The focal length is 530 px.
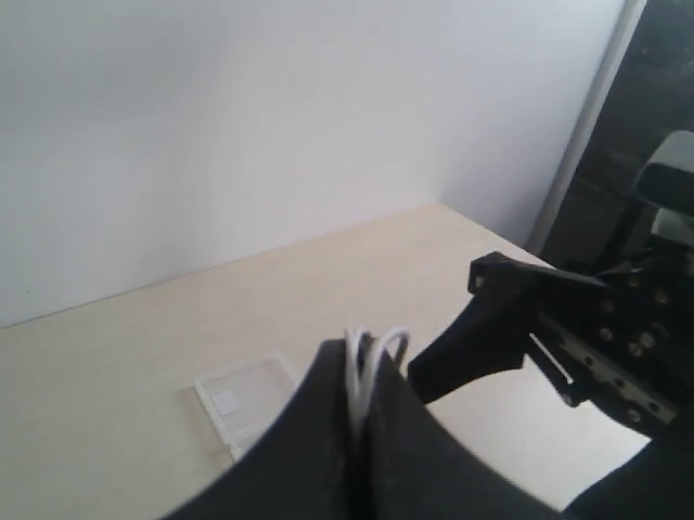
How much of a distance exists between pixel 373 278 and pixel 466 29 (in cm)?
46.2

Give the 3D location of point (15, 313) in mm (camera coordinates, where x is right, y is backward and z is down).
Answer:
(-395, -648, 93)

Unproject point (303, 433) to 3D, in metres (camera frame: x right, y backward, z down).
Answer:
(-0.006, -0.078, 0.029)

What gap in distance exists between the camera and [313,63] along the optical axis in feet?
2.474

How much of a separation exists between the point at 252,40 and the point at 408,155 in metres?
0.422

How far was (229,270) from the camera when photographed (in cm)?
82.4

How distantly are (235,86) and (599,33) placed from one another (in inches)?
37.22

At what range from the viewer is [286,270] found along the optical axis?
33.46 inches

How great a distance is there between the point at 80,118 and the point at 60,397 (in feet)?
0.984

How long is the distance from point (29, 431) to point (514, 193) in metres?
1.183

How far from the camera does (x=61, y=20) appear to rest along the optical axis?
1.723ft

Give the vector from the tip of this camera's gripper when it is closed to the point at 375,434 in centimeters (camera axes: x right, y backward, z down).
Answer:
(0.3, 3.9, -0.2)

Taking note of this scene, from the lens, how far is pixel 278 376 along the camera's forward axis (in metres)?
0.652

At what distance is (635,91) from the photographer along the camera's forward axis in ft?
8.450

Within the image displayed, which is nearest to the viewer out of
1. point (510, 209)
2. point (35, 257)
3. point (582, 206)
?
point (35, 257)

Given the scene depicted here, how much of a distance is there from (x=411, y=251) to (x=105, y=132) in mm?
549

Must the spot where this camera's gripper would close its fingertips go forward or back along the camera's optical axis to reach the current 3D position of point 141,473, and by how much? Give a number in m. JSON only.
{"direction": "forward", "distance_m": 0.396}

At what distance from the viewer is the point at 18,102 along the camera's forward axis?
1.760 ft

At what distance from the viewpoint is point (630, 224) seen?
7.570 feet

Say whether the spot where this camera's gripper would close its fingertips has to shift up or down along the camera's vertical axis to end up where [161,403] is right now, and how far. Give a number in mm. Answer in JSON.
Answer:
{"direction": "down", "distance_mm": 152}

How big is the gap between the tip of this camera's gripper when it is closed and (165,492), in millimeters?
468

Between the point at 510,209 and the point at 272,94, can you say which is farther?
the point at 510,209

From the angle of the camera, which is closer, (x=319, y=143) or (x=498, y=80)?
(x=319, y=143)

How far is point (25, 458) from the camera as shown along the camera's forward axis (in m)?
0.509

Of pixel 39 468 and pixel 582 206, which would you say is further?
pixel 582 206

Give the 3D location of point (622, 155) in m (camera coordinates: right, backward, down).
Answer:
(1.390, -2.692, -0.403)

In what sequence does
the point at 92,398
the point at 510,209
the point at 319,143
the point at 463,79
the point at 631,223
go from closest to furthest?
the point at 92,398 → the point at 319,143 → the point at 463,79 → the point at 510,209 → the point at 631,223
